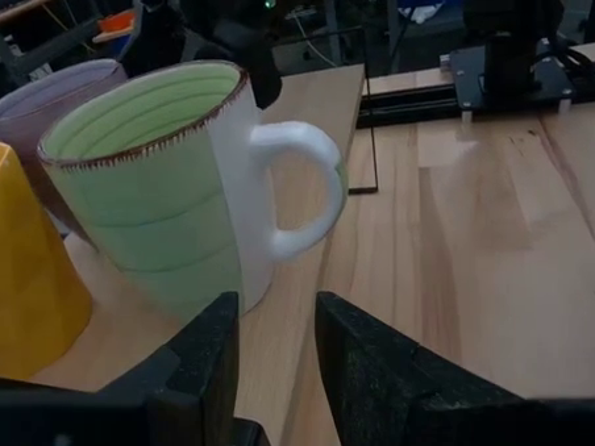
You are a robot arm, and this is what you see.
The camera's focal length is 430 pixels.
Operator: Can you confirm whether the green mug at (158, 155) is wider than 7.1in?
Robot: no
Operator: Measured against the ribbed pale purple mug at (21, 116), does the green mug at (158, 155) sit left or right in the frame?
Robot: right
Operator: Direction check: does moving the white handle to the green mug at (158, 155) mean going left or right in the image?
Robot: left
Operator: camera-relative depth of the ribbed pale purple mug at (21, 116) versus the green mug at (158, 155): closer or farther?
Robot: farther
